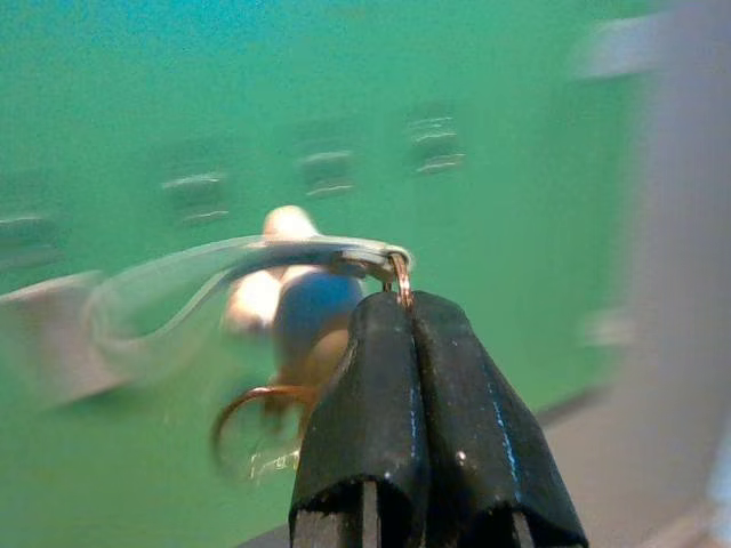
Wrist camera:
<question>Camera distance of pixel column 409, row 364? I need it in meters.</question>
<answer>About 0.069 meters</answer>
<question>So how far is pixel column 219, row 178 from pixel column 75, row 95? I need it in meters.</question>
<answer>About 0.093 meters</answer>
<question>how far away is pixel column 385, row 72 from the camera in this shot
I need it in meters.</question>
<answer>About 0.345 meters</answer>
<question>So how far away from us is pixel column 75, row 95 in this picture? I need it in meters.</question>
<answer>About 0.270 meters</answer>
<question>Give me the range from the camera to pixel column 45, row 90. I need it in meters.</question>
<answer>About 0.264 meters</answer>
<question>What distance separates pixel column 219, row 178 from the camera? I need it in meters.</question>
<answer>About 0.315 meters</answer>
